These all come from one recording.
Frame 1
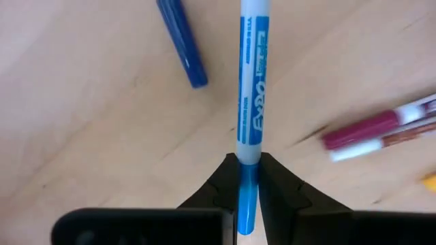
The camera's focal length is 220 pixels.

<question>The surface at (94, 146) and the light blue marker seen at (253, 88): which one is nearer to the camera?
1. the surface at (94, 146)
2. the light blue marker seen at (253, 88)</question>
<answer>2</answer>
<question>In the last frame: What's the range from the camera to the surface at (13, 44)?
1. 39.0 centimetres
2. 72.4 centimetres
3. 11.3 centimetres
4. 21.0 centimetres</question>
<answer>3</answer>
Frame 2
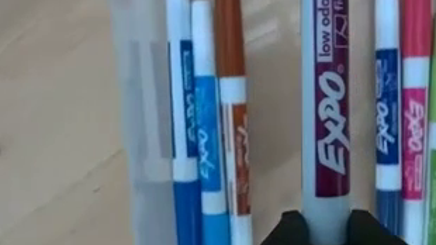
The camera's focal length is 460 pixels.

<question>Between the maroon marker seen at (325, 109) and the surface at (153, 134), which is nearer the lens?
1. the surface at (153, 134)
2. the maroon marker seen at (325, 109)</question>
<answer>2</answer>
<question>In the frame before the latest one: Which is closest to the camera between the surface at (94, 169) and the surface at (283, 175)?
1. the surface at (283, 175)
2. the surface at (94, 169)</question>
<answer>1</answer>
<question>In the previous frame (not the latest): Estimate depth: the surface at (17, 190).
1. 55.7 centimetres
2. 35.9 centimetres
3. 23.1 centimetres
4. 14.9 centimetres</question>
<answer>4</answer>
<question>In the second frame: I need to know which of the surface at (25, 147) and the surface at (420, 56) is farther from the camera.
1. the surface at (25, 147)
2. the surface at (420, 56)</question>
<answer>1</answer>
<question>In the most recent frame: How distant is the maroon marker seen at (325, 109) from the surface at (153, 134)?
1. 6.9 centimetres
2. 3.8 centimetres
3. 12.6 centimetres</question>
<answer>3</answer>
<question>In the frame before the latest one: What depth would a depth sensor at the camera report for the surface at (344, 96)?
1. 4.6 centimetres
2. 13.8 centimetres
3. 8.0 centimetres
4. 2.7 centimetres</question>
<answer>2</answer>
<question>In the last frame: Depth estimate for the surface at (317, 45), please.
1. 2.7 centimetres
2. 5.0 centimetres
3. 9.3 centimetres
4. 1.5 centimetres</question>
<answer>3</answer>
